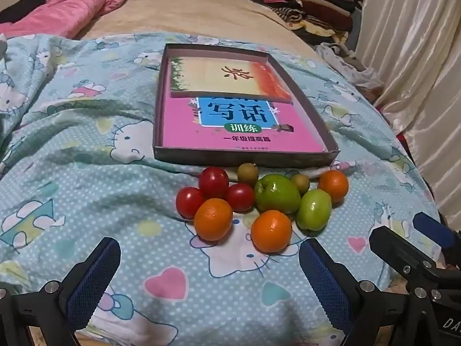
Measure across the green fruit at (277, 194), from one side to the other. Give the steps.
Real span ≈ 3.6 cm
Edges: (277, 174), (277, 210)
Span in the image = 210 - 174 = 36 px
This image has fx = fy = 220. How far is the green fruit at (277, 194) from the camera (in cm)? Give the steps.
Distance = focal length * real span / span in the image = 220 * 3.6 / 36 = 22.0 cm
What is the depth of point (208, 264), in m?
0.179
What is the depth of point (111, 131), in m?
0.250
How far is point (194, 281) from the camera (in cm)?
16.6
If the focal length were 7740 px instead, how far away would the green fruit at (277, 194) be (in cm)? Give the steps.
Distance = focal length * real span / span in the image = 7740 * 3.6 / 36 = 774.0 cm
